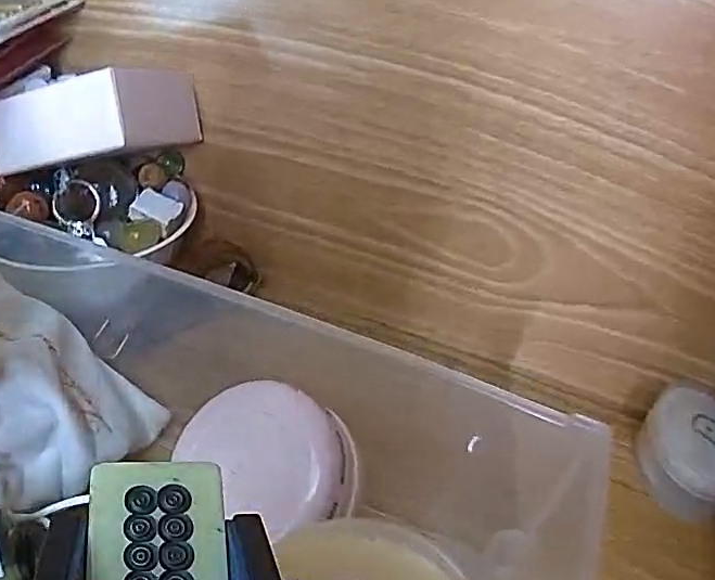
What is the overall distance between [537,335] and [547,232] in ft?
0.180

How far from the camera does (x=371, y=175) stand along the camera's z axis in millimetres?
313

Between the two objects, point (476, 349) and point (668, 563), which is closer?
point (668, 563)

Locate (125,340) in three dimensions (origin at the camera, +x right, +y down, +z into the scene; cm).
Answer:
(-9.1, 2.0, 25.2)

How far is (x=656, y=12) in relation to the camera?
0.795 ft

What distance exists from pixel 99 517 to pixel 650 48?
266mm

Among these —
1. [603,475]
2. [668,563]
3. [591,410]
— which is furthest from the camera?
[591,410]

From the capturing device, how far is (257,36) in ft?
0.953

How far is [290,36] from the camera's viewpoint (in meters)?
0.287

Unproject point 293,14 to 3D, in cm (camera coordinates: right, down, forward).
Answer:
(-2.2, -12.3, 28.2)

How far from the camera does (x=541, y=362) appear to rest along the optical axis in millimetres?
338

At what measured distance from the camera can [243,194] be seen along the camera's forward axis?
0.332 metres

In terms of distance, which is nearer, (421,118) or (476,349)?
(421,118)

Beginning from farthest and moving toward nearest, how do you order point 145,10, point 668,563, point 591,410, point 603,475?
point 591,410 > point 145,10 > point 668,563 > point 603,475

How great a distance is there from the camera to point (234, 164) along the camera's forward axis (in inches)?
12.82

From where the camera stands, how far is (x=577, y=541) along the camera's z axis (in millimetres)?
172

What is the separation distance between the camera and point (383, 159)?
308mm

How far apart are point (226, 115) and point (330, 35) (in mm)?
67

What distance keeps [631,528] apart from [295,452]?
178mm

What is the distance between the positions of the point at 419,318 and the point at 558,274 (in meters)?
0.075

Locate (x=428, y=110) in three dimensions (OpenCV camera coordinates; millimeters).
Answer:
(34, -79, 291)

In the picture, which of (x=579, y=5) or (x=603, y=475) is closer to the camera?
(x=603, y=475)
